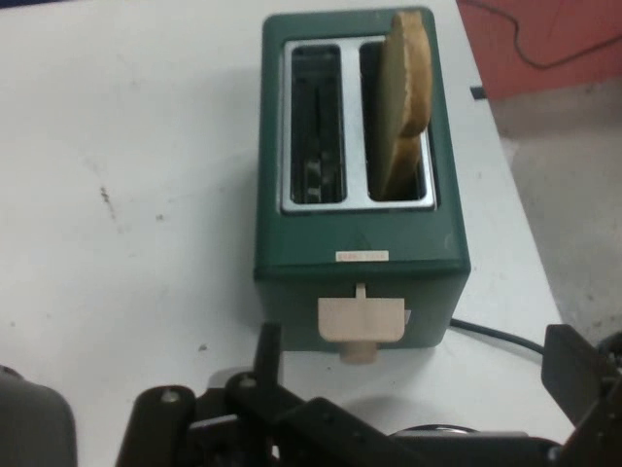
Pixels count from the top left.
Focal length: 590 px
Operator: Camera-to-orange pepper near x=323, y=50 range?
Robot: No orange pepper in view.
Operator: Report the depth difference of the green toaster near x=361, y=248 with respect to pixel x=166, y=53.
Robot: -29.6 centimeters.
